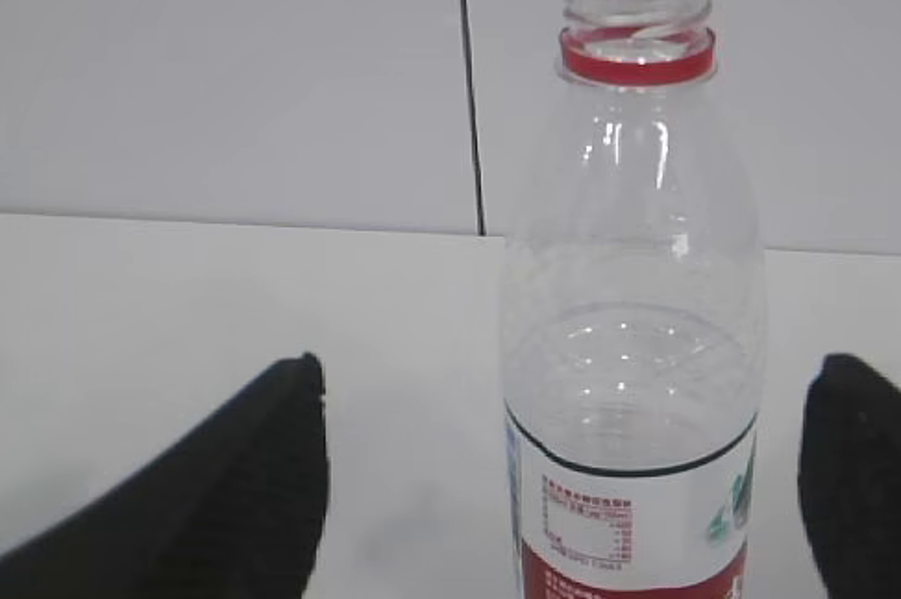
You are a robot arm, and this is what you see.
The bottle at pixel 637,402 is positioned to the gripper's right.
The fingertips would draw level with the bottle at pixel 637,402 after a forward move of 58 millimeters.
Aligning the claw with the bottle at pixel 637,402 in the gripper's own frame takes 18 millimeters to the right and 46 millimeters down.
